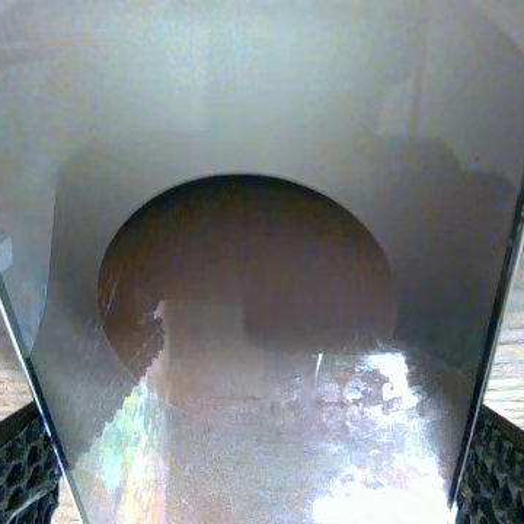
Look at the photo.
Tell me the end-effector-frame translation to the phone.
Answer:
The fingertips will meet the phone after a gripper-frame move of 1 millimetre left, 53 millimetres up and 4 millimetres forward.
